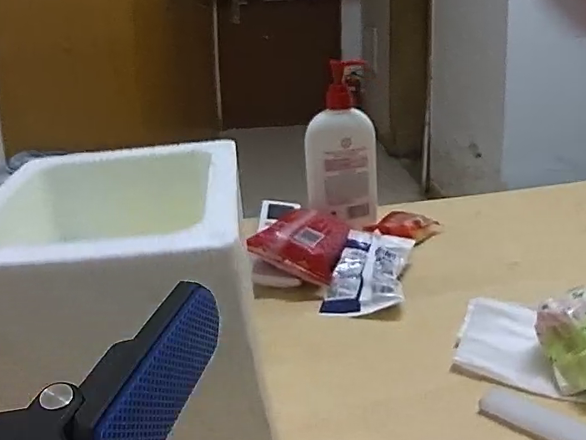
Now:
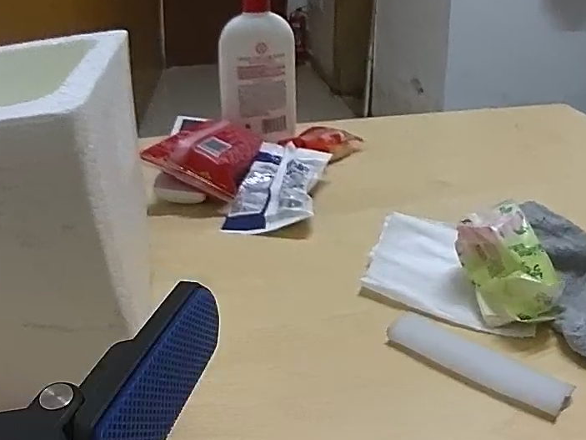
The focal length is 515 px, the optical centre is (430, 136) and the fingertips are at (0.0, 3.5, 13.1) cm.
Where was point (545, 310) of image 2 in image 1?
out of view
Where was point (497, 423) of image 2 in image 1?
out of view
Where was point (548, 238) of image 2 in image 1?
out of view
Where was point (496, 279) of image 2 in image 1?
[570, 355]
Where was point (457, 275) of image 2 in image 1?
[535, 351]
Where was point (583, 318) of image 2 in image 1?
out of view
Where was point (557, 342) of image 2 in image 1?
out of view
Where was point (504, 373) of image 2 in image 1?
[577, 434]
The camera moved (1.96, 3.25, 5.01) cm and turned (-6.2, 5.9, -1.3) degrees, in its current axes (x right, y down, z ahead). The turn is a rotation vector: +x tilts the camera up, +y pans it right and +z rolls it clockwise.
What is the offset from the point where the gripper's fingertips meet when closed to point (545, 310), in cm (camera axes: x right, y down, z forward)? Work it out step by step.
Same point in image 1: out of view, so can't triangulate
Estimated depth ≈ 28.9 cm
Right of the camera ≈ 6.9 cm
Down from the camera ≈ 10.3 cm
From the fingertips = (right, down, depth) − fingertips = (6.9, 10.3, 28.9) − (0.0, 3.5, 13.1) = (6.9, 6.8, 15.8) cm
Between the fingers? no
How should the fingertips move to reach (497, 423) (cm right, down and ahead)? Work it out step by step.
Same point in image 1: out of view, so can't triangulate
Estimated depth ≈ 22.9 cm
Right of the camera ≈ 3.4 cm
Down from the camera ≈ 14.4 cm
From the fingertips = (right, down, depth) − fingertips = (3.4, 14.4, 22.9) − (0.0, 3.5, 13.1) = (3.4, 10.9, 9.8) cm
Between the fingers? no
